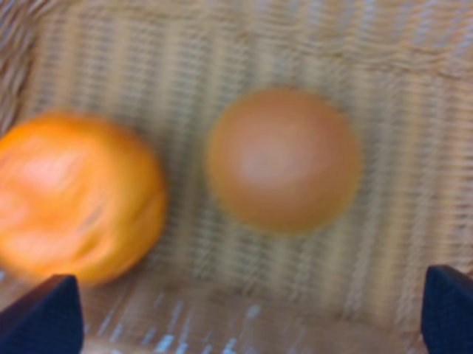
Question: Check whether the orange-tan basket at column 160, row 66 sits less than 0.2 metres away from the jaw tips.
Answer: Yes

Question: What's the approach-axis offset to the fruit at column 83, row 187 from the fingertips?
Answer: 0.049 metres

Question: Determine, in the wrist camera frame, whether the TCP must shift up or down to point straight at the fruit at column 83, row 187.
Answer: Up

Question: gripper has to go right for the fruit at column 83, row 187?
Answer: No

